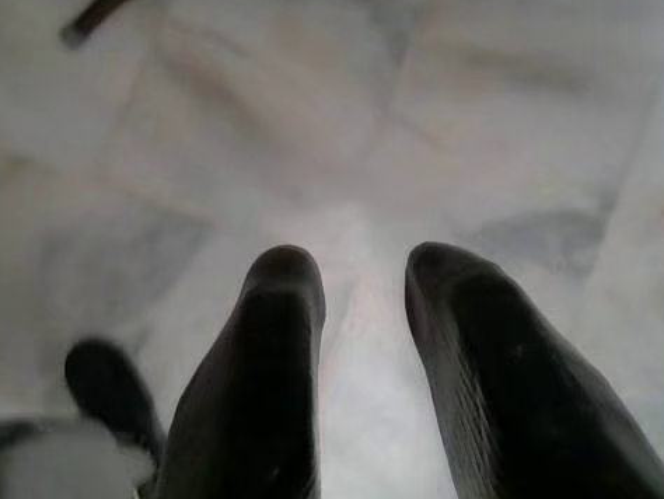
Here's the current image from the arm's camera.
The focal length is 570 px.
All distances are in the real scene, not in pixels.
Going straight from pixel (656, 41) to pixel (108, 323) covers 33.6 inches.
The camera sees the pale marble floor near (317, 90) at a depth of 27.3 inches.
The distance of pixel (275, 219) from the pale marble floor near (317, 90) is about 6.7 inches.
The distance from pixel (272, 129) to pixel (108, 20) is 9.6 inches.
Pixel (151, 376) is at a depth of 25.4 inches.
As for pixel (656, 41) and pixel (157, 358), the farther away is pixel (656, 41).
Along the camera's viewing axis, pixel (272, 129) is 26.7 inches out.
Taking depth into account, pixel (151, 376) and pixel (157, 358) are 0.8 inches apart.
